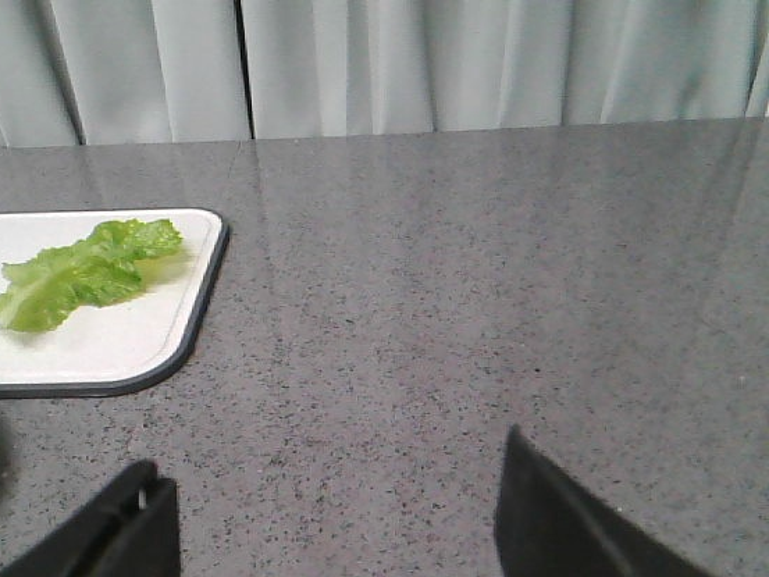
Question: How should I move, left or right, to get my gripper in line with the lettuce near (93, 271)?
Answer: left

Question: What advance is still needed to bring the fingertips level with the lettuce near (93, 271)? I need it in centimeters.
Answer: 38.0

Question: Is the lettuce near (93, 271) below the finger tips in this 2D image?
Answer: no

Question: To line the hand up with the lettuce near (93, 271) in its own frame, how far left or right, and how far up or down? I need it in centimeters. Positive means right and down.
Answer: (-17.0, 7.3)

